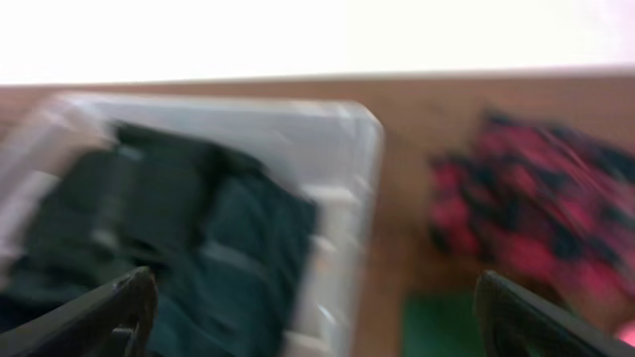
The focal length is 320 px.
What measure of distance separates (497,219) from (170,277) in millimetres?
329

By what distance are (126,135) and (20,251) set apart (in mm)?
159

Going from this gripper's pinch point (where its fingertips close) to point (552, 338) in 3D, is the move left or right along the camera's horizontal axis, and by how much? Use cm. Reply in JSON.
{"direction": "right", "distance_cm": 4.9}

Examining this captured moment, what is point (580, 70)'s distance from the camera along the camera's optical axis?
18.61 inches

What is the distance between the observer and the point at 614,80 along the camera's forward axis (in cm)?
45.0

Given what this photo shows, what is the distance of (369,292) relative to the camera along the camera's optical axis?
1.088ft

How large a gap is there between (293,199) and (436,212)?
0.539ft

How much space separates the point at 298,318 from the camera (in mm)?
325

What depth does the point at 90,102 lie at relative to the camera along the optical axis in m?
0.37

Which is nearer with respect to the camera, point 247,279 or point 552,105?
point 247,279

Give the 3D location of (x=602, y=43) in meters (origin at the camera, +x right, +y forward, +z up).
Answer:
(0.440, 0.488, 0.205)

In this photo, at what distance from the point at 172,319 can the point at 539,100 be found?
0.53m

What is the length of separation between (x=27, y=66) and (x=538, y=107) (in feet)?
2.99

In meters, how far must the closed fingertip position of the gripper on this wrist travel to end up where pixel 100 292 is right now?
0.05

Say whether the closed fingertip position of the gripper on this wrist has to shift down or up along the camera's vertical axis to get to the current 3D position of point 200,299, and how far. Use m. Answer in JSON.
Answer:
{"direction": "down", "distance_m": 0.074}

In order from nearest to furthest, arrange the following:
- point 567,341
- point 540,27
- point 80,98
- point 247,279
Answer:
1. point 567,341
2. point 247,279
3. point 80,98
4. point 540,27

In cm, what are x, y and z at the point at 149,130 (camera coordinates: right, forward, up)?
(-19.2, 37.2, 5.4)

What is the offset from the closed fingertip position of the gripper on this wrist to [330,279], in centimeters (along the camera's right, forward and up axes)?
(1.8, 25.1, -7.5)

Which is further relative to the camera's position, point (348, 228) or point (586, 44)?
point (586, 44)

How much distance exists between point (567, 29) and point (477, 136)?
0.25m

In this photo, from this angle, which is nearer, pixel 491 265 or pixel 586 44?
pixel 491 265

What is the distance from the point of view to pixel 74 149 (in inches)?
15.66

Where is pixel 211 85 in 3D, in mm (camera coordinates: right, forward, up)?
(-193, 603, 172)

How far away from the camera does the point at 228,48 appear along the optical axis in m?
0.55

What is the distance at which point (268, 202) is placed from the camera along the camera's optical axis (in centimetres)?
34.4

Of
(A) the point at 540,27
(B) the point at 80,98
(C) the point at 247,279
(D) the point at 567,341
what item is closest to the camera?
(D) the point at 567,341

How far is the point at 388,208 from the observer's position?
385 mm
